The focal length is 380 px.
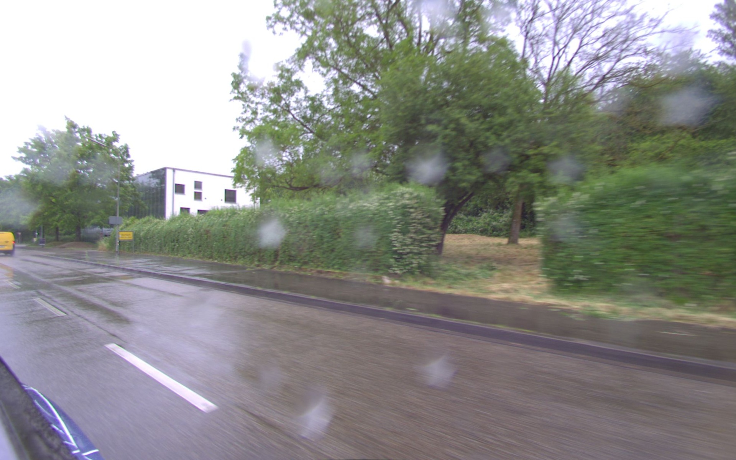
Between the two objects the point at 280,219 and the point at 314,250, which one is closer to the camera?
the point at 314,250

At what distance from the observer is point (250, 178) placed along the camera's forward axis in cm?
1962

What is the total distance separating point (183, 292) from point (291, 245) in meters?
4.06

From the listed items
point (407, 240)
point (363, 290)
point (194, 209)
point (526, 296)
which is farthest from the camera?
point (194, 209)

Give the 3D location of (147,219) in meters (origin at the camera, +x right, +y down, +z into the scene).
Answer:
(-16.62, -0.70, 29.55)

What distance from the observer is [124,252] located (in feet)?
104

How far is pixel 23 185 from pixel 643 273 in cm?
6748

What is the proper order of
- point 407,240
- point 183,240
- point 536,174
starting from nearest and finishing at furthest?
1. point 407,240
2. point 536,174
3. point 183,240

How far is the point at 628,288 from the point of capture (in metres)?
6.80

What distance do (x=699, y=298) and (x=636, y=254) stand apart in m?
1.06

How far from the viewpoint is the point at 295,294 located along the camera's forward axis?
13.3 metres

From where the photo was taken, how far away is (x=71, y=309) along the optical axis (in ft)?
26.9

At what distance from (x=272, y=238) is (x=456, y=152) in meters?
7.33

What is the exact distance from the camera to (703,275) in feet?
20.4

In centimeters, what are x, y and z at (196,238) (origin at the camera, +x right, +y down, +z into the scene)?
(-897, 53, 2070)

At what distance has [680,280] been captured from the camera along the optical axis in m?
6.37

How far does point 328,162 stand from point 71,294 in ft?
38.2

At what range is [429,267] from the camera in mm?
10733

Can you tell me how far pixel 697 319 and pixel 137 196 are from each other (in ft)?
191

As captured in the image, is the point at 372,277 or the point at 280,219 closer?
the point at 372,277

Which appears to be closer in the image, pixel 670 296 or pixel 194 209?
pixel 670 296

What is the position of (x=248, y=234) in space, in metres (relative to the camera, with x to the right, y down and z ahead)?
(-4.71, 0.22, 15.86)

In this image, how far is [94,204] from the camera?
46.1m
